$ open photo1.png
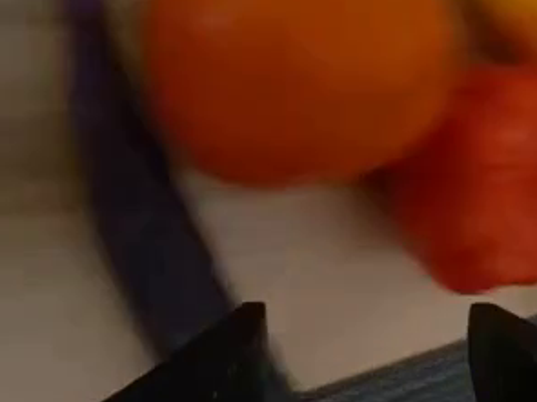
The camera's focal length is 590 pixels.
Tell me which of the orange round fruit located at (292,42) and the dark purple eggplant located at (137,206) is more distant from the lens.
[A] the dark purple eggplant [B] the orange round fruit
A
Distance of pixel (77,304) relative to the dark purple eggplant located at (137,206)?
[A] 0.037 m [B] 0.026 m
A
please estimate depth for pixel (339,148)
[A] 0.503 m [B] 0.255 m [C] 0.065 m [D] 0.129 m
D
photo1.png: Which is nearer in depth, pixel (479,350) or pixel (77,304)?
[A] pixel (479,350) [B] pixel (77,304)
A
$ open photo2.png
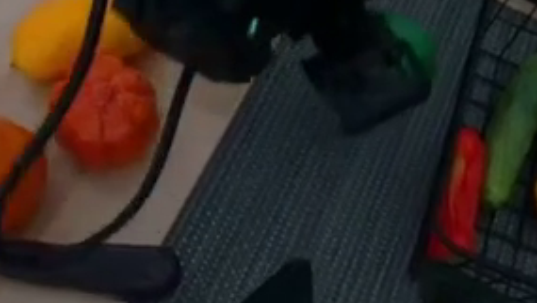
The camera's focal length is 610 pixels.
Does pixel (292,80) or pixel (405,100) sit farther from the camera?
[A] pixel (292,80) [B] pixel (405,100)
A
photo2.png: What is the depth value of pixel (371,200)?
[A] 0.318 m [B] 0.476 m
B
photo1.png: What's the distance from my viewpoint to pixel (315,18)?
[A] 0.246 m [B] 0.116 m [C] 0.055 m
B
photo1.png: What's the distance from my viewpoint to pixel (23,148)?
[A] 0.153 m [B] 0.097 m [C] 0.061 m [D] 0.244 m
A
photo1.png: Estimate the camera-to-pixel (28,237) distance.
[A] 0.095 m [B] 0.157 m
B
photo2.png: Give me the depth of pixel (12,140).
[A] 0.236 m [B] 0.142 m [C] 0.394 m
C
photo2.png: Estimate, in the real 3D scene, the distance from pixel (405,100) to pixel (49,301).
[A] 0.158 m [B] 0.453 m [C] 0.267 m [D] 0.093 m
C
